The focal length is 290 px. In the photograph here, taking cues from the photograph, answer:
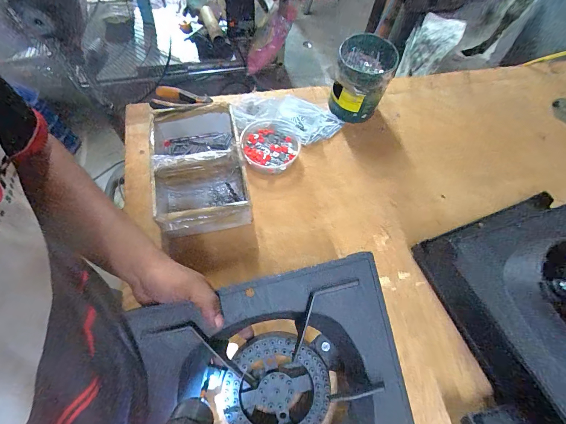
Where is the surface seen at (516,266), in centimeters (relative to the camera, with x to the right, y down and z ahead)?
(31.5, 7.4, 39.7)

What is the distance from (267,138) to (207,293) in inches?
14.57

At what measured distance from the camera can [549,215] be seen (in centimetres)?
46.9

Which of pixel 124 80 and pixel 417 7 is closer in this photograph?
pixel 417 7

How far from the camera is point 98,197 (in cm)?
35.4

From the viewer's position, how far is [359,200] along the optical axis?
1.815ft

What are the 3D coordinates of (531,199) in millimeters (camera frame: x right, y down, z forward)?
(467, -23, 552)

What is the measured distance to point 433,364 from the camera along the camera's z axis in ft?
1.432

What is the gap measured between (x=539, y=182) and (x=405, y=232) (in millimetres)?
299

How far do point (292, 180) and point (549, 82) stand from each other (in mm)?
711

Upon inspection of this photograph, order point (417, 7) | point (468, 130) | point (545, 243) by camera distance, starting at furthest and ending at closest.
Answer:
1. point (417, 7)
2. point (468, 130)
3. point (545, 243)

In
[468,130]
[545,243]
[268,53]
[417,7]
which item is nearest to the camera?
[545,243]

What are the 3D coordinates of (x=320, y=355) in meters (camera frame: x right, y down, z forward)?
(0.047, 0.180, 0.368)

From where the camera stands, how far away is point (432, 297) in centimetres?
48.1

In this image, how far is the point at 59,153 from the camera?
13.66 inches

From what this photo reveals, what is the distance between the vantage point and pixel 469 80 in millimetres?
716

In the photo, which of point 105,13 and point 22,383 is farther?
point 105,13

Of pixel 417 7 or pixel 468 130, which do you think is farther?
pixel 417 7

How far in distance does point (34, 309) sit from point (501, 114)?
87.0 centimetres

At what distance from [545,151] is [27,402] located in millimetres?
870

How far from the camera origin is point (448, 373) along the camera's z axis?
432 mm

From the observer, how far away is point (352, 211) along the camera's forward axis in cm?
54.4

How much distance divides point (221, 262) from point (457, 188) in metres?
0.471
